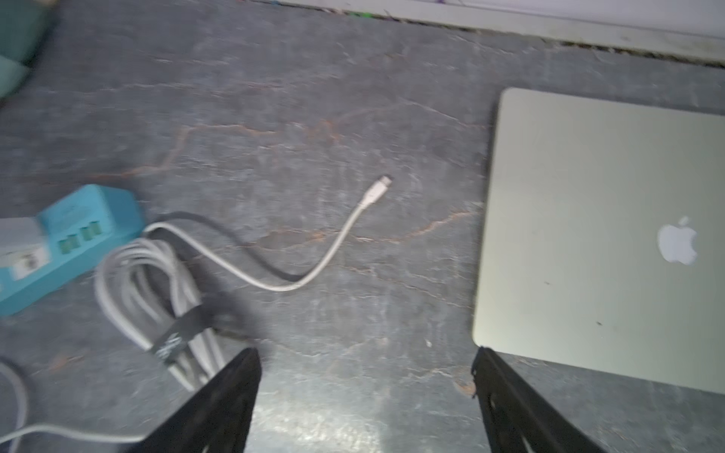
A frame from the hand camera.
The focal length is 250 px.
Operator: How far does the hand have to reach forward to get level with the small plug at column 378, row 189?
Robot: Around 15.5 centimetres
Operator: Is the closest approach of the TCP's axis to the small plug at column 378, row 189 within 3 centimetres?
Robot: Yes
